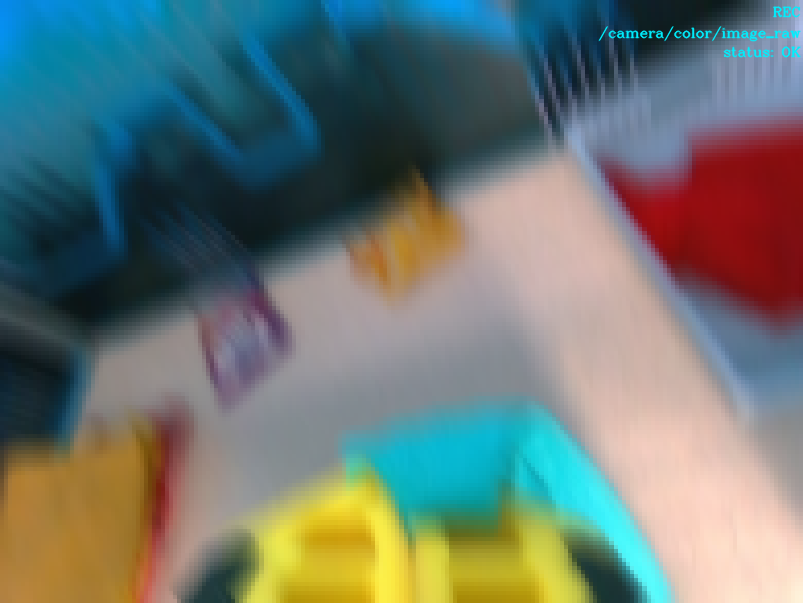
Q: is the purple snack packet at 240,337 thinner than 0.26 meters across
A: Yes.
